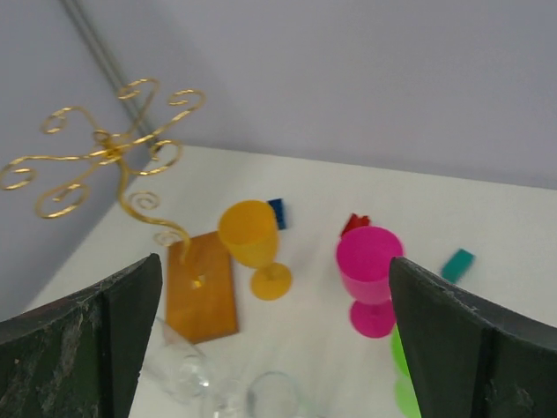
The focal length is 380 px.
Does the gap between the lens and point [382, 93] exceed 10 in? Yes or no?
yes

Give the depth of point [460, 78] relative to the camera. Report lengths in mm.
Somewhere near 590 mm.

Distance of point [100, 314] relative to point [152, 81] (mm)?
~832 mm

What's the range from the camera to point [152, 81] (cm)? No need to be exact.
The camera is 84 cm from point [152, 81].

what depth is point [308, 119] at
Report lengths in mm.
About 781 mm from the camera.

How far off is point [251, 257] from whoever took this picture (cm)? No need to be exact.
I'd say 54 cm.

